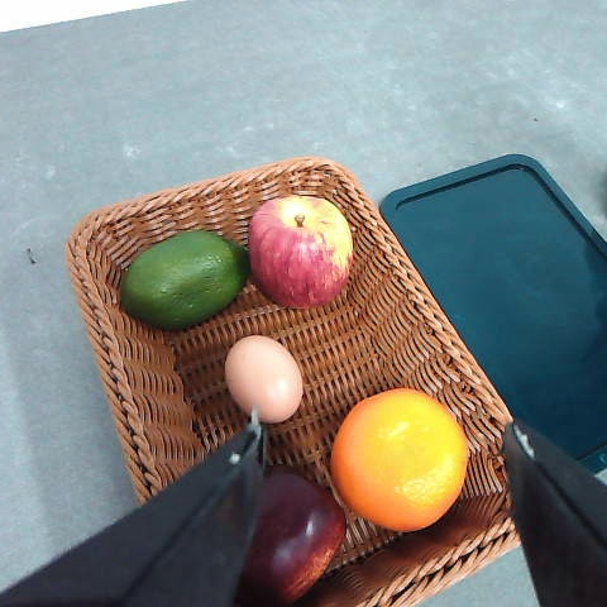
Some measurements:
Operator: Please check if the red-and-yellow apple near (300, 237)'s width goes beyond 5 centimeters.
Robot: yes
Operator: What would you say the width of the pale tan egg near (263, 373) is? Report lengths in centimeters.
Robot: My estimate is 5.6 centimeters.
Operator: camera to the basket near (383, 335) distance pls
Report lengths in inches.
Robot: About 15.7 inches from the camera.
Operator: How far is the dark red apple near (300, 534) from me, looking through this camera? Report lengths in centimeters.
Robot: Estimated at 28.1 centimeters.
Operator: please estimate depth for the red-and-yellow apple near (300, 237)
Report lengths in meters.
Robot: Close to 0.363 meters.
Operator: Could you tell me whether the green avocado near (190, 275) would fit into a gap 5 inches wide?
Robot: yes
